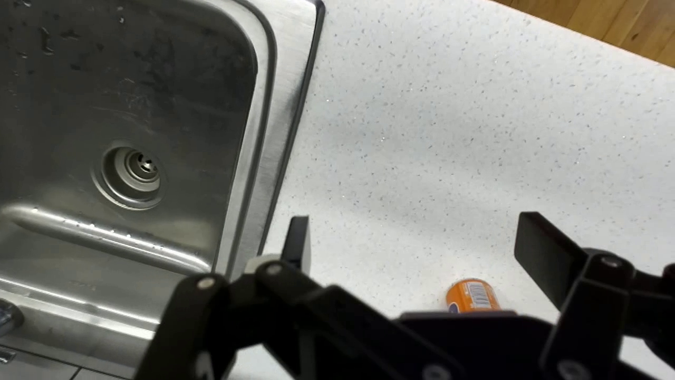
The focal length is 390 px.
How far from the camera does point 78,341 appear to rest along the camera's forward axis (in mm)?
556

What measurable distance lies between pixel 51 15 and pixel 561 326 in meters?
0.581

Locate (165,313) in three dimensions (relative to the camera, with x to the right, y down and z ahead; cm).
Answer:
(-4.4, 3.1, 9.8)

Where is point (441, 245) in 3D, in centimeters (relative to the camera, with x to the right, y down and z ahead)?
(11.9, 6.4, 45.1)

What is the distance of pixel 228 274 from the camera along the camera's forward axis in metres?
0.473

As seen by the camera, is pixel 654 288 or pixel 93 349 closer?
pixel 654 288

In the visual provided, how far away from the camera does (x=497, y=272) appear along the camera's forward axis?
0.462 m

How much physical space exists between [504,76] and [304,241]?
1.012 ft

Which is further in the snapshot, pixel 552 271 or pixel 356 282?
pixel 356 282

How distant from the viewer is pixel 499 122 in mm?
382

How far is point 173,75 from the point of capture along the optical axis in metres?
0.476

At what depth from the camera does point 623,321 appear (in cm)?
8.6

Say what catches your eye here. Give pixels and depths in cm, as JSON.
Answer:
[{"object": "can", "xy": [472, 296], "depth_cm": 44.0}]

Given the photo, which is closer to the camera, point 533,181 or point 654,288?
point 654,288

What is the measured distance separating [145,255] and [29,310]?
0.156 meters

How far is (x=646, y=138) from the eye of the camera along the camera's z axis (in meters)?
0.379

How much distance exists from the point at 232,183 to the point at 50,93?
29.9 centimetres

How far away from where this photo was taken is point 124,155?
56.7 cm
